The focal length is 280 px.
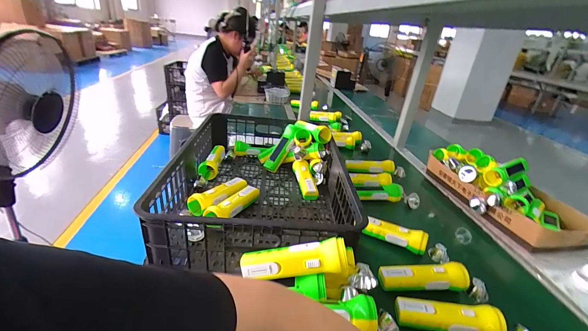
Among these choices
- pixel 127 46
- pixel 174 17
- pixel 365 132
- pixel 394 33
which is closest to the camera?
pixel 365 132

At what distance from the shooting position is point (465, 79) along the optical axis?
2.096m

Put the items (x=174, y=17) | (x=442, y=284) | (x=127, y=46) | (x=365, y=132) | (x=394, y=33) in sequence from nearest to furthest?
(x=442, y=284)
(x=365, y=132)
(x=174, y=17)
(x=127, y=46)
(x=394, y=33)

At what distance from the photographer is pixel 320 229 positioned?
18.14 inches

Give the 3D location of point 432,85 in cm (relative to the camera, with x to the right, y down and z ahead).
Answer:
(116.3, -67.1, 237.8)

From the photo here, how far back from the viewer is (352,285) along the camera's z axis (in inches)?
17.30

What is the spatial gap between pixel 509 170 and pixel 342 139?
504 mm

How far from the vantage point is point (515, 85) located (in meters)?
2.247

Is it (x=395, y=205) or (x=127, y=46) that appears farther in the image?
(x=127, y=46)

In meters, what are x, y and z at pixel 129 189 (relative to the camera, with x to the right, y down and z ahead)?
(-1.012, 0.149, 1.740)

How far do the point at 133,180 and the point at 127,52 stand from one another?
29.69 inches

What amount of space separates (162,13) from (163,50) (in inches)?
9.42

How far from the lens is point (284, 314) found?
26.8 cm

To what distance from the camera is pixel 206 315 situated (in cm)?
22.9

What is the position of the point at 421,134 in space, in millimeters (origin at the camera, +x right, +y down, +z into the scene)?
(667, -160, 1485)

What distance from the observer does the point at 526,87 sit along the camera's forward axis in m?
2.225

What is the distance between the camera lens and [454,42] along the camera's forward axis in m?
1.954

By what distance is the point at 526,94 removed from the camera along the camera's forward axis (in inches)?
89.15

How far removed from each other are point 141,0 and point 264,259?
185.4cm

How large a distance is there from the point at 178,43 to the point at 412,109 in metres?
1.361

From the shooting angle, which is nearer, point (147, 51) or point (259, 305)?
point (259, 305)

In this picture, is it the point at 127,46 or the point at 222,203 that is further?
the point at 127,46

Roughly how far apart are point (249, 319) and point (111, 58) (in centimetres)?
196.7
